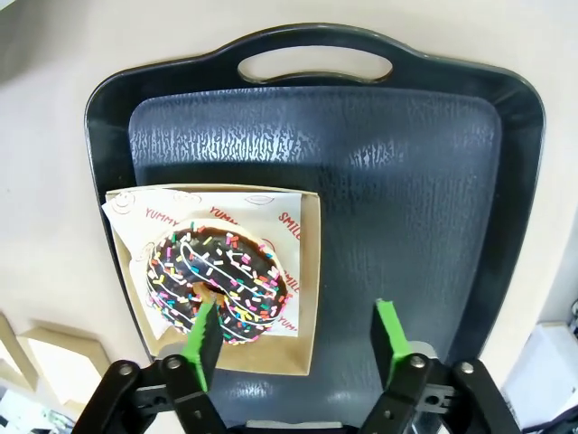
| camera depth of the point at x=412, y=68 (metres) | 0.155 |
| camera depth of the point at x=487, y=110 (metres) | 0.175 |
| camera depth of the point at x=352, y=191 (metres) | 0.204 |
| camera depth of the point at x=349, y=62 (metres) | 0.170 |
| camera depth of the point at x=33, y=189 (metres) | 0.216 |
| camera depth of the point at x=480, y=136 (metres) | 0.183 |
